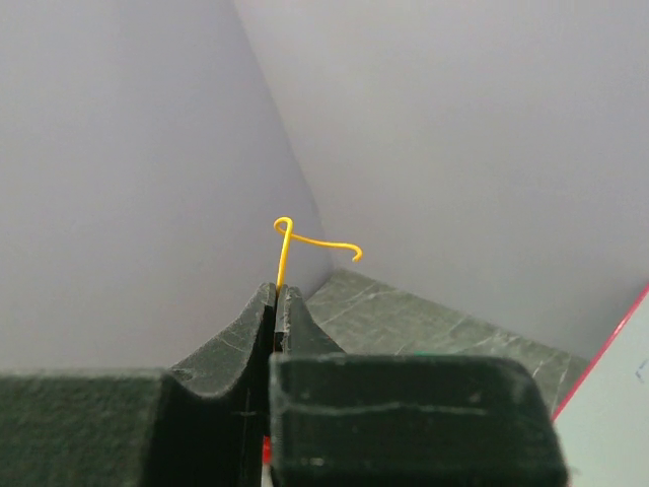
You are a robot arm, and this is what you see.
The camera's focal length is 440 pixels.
Is the distance from the camera to pixel 493,169 smaller than the distance from the camera to pixel 524,95? -> no
Is the distance from the camera to pixel 566,218 smaller than the distance from the camera to pixel 145,374? -> no
Is the distance from the camera to pixel 241,372 smaller than the distance from the camera to pixel 7,218? -> yes
Give me the depth of pixel 341,30. -> roughly 68.4 cm
